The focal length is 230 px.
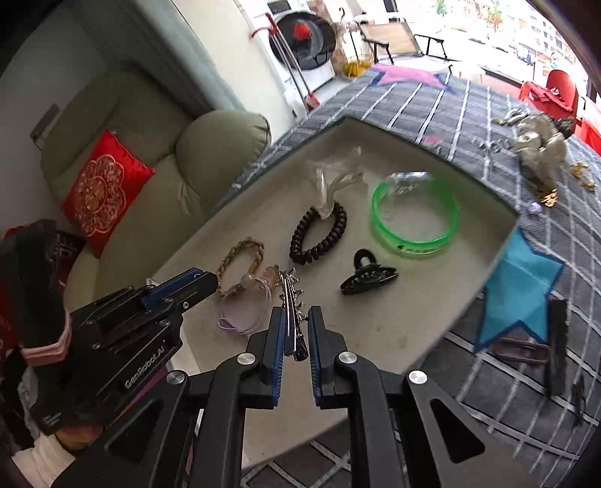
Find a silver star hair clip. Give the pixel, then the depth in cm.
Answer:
(291, 300), 13.3 cm

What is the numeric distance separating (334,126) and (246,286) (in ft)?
0.633

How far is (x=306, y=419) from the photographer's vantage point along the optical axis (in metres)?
0.136

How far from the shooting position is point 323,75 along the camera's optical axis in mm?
1420

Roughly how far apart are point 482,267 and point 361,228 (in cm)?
10.8

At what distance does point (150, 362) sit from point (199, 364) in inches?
4.03

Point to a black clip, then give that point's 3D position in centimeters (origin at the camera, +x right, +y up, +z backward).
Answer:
(368, 280), at (5.2, -1.7, -15.6)

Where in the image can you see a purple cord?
[244,315]

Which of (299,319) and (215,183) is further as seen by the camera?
(215,183)

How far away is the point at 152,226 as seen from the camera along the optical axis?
0.503 metres

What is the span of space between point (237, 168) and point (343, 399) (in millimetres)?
498

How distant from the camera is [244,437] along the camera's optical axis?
14.1cm

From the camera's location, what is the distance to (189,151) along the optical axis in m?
0.551

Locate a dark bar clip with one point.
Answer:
(556,330)

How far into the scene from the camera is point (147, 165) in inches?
29.11

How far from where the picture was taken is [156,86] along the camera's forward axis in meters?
0.664

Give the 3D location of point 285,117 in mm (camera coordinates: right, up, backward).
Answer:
(-46, 748, -1081)

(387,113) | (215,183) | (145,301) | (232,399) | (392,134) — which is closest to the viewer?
(232,399)

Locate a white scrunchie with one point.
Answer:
(541, 146)

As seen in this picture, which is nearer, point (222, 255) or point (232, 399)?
point (232, 399)

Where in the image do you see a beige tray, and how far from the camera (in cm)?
(432, 300), 14.2 cm

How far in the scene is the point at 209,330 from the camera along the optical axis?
0.196 meters

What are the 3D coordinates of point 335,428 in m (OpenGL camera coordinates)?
(0.029, -0.120, -0.127)
